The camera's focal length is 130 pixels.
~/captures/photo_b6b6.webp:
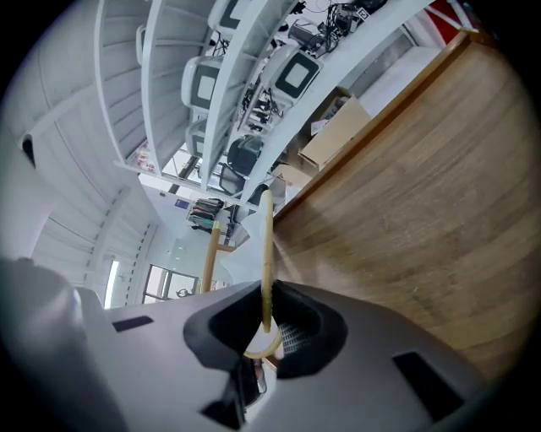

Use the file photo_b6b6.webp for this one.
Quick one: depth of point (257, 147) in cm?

about 97.4 centimeters

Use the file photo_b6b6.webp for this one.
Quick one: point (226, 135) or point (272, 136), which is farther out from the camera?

point (226, 135)

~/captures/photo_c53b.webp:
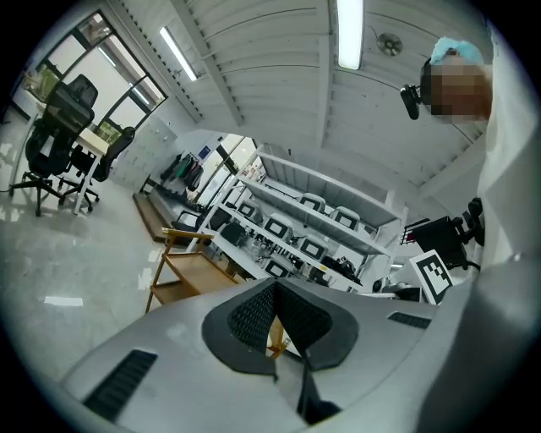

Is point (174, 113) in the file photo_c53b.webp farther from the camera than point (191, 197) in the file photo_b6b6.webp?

no

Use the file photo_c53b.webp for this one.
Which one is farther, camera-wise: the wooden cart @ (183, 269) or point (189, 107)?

point (189, 107)

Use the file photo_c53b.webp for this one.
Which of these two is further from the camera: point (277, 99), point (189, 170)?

point (189, 170)

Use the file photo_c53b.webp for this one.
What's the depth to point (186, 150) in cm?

about 321.6 centimeters

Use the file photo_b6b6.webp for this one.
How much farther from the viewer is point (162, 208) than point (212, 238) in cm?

about 302.6 centimeters

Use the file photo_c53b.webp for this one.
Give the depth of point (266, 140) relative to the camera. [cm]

about 237.0 centimeters

